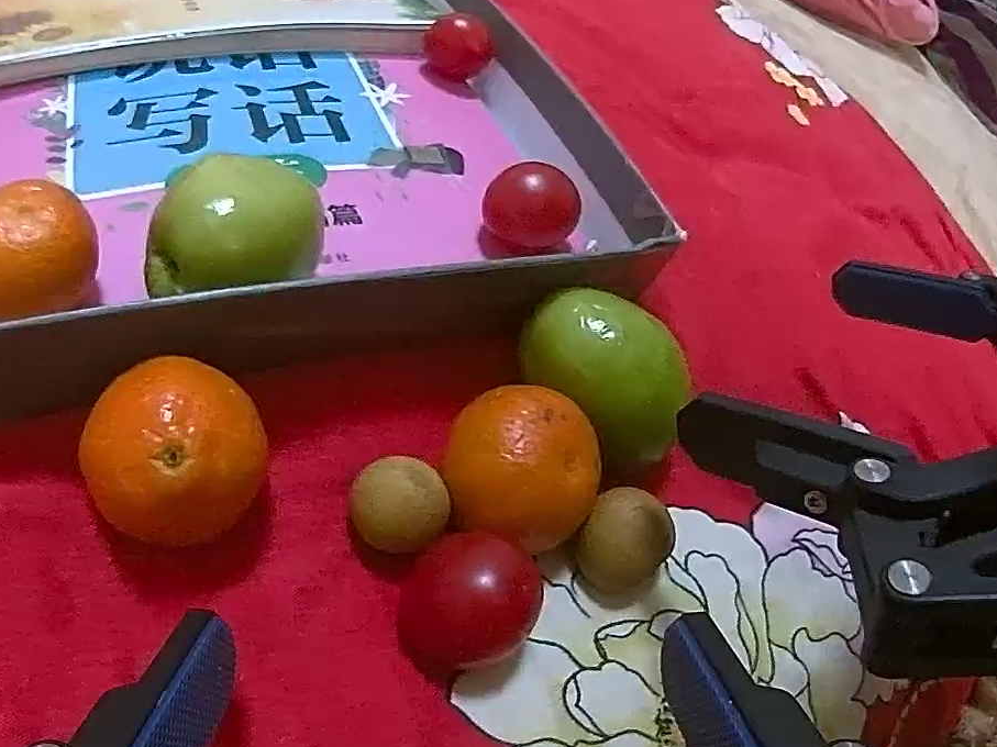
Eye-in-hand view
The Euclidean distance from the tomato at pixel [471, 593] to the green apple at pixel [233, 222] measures 9 cm.
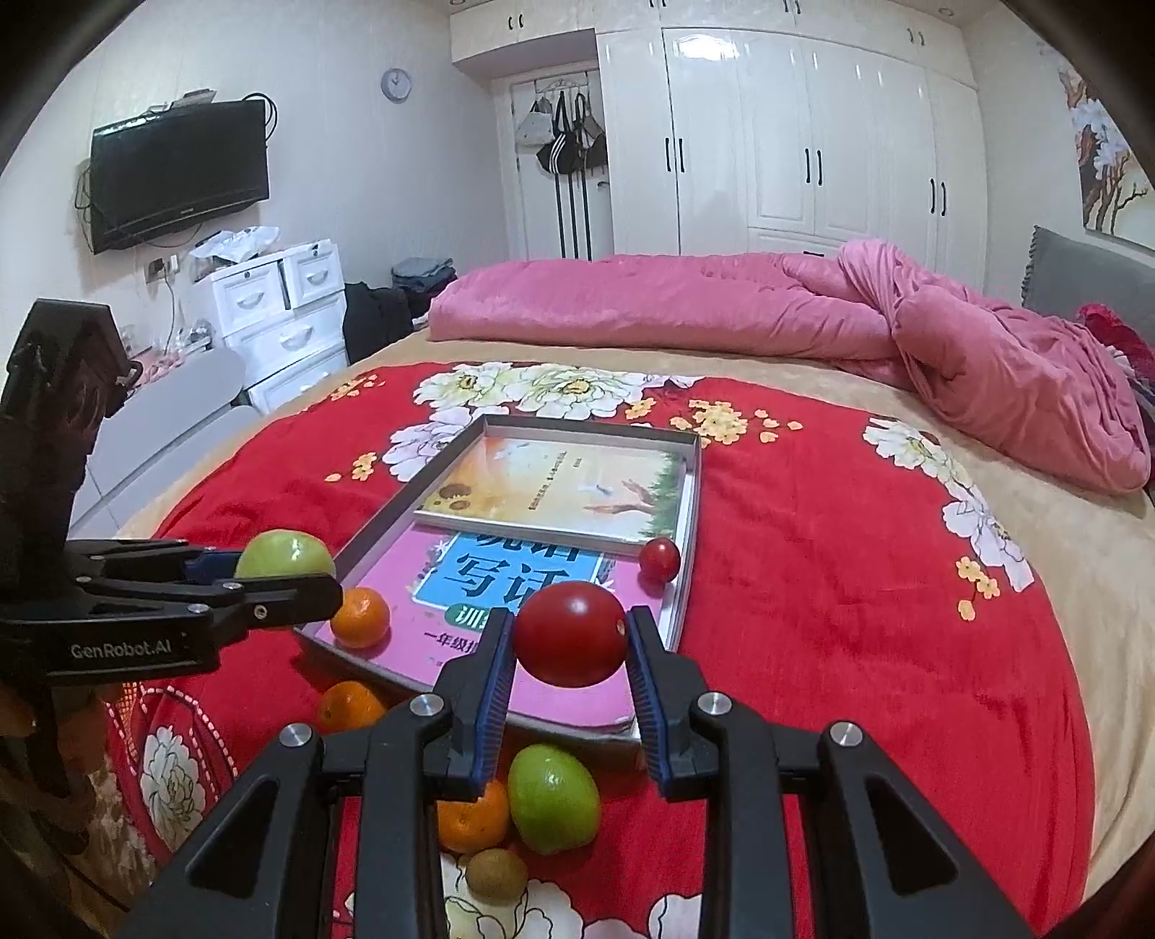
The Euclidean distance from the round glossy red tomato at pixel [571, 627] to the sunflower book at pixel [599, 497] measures 26 cm.
